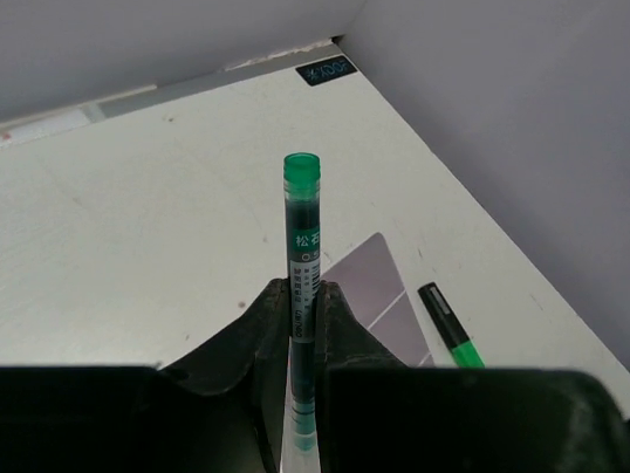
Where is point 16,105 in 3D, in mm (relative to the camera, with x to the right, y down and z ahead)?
(-258, -113, 398)

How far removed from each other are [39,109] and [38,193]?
9.7 cm

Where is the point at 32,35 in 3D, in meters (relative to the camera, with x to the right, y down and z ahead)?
(-0.215, -0.153, 0.350)

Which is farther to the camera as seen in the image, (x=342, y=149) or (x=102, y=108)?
(x=342, y=149)

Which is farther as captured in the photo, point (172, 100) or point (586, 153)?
point (586, 153)

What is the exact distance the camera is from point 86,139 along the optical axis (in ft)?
1.361

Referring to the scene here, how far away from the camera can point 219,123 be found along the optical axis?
0.498 m

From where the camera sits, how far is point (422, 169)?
0.622 m

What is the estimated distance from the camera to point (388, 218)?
545 mm

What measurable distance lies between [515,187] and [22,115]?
599 millimetres

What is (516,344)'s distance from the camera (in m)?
0.537

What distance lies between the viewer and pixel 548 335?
1.875ft

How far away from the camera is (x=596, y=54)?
0.522 metres

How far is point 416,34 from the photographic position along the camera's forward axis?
0.649m

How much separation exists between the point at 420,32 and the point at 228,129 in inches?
12.98

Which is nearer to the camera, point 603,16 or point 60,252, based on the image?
point 60,252

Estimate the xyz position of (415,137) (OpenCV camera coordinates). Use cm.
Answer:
(14.2, -14.0, 65.2)

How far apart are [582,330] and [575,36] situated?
373 millimetres

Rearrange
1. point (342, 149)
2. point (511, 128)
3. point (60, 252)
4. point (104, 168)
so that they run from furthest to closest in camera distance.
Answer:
1. point (511, 128)
2. point (342, 149)
3. point (104, 168)
4. point (60, 252)

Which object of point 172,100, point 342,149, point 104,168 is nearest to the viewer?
point 104,168

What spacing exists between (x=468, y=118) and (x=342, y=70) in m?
0.193

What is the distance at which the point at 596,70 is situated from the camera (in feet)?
1.735

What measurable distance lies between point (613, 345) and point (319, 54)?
599 millimetres
